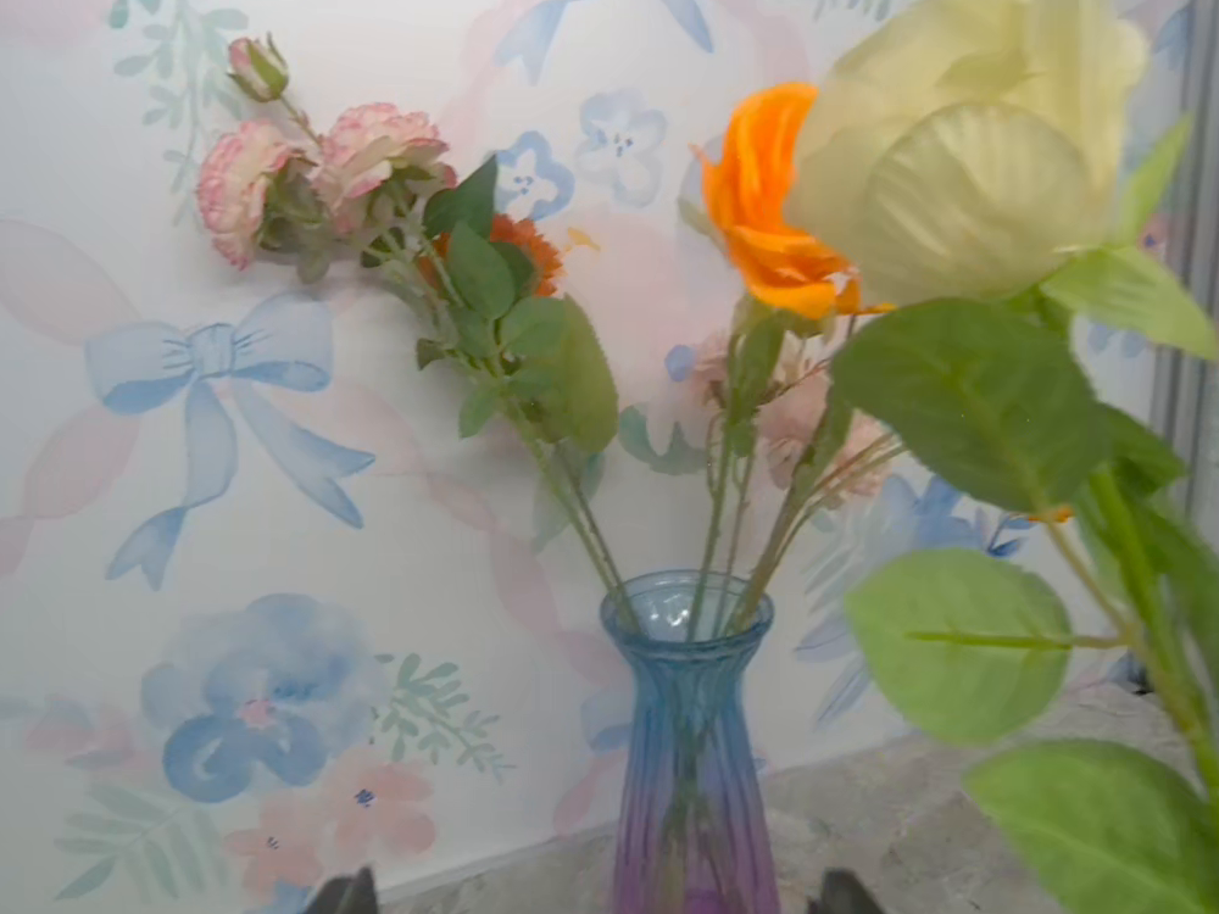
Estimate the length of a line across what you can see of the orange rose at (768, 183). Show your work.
True span ~ 7.0 cm
Edges: (750, 96), (795, 312)
Apparent span = sqrt((795 - 750)**2 + (312 - 96)**2) = 221 px
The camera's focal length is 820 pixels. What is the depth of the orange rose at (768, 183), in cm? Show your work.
Distance = focal length * true span / apparent span = 820 * 7.0 / 221 = 26.0 cm
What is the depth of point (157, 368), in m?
0.507
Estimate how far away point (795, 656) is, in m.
0.697
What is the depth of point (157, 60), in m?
0.477
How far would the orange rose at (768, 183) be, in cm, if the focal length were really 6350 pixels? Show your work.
Distance = focal length * true span / apparent span = 6350 * 7.0 / 221 = 201.1 cm
